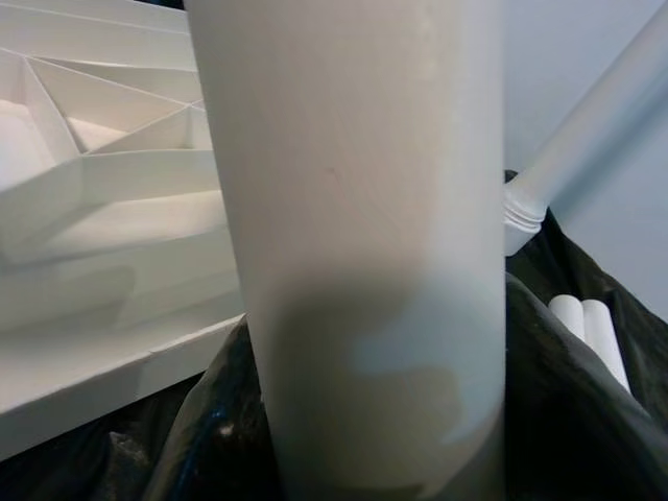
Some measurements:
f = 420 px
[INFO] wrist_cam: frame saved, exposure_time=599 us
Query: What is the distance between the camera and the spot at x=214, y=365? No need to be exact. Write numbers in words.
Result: seven centimetres
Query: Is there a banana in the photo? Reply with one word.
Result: No
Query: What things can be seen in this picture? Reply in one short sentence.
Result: There are several white cylindrical pieces, a white tray with compartments, and crinkled black plastic.
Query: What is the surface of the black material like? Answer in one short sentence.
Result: It is shiny and creased, with folds that catch the light.
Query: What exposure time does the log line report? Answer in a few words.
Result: 599 us
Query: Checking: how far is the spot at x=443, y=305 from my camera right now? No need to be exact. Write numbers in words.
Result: five centimetres
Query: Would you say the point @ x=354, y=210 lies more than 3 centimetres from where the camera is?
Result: yes
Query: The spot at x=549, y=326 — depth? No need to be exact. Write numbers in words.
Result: six centimetres
